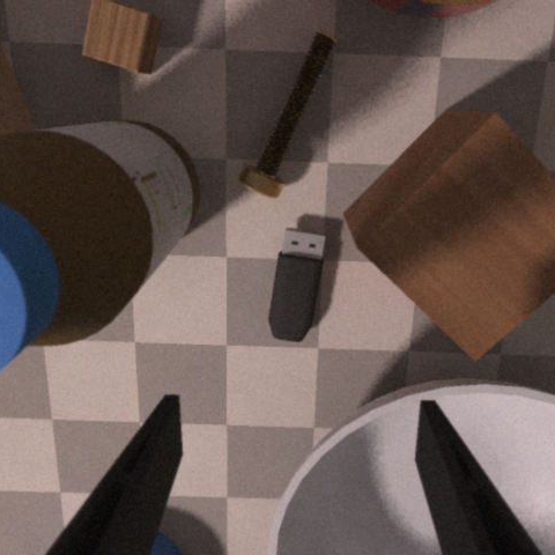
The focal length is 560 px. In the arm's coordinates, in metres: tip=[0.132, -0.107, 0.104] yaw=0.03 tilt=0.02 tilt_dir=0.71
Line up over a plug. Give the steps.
Plug: pixel (296, 285)
Going straight down, the gripper lands at: (297, 311)
Gap right in the picture ~ -0.001 m
Gap up in the picture ~ 0.010 m
Picture right, in the arm's axes = (cos(yaw), sin(yaw)) = (cos(0.03), sin(0.03)) = (1.000, 0.030)
Picture up, in the arm's axes = (-sin(yaw), cos(yaw)) = (-0.030, 1.000)
Move = gap right * picture right + gap up * picture up = -0.001 * (1.000, 0.030) + 0.010 * (-0.030, 1.000) = (-0.001, 0.010) m
New position = tip + move = (0.132, -0.107) + (-0.001, 0.010) = (0.131, -0.097) m
Length of the move = sqrt((-0.001)**2 + 0.010**2) = 0.010 m
Lined up already (within 0.02 m)? 0.010 < 0.02, so yes
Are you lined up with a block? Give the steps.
Block: pixel (473, 228)
Going straight down, the gripper lands at: (297, 311)
Gap right in the picture ~ 0.046 m
Gap up in the picture ~ 0.040 m
Picture right, in the arm's axes = (cos(yaw), sin(yaw)) = (cos(0.03), sin(0.03)) = (1.000, 0.030)
Picture up, in the arm's axes = (-sin(yaw), cos(yaw)) = (-0.030, 1.000)
Move = gap right * picture right + gap up * picture up = 0.046 * (1.000, 0.030) + 0.040 * (-0.030, 1.000) = (0.045, 0.041) m
New position = tip + move = (0.132, -0.107) + (0.045, 0.041) = (0.177, -0.066) m
Length of the move = sqrt(0.045**2 + 0.041**2) = 0.061 m
Lined up (within 0.02 m)? 0.061 >= 0.02, so no
